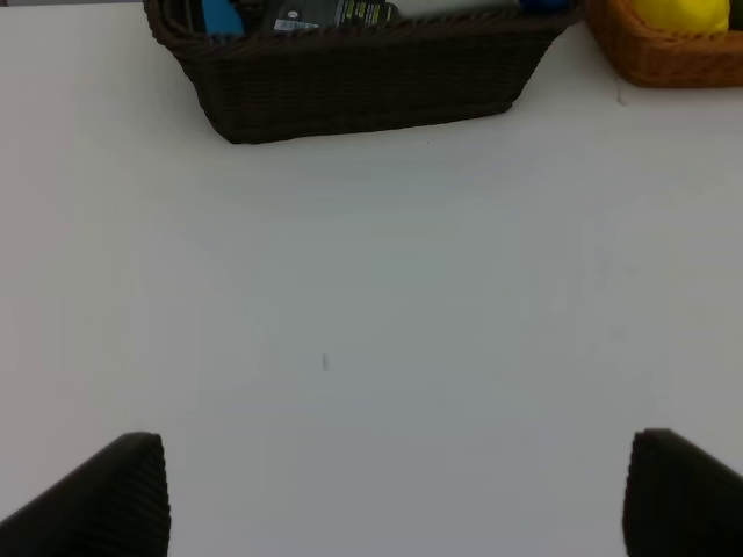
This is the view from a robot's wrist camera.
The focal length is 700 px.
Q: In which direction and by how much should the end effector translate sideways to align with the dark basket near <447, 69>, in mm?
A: right by 49
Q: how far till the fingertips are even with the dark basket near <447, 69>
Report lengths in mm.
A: 426
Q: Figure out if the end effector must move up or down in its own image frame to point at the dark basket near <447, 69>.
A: up
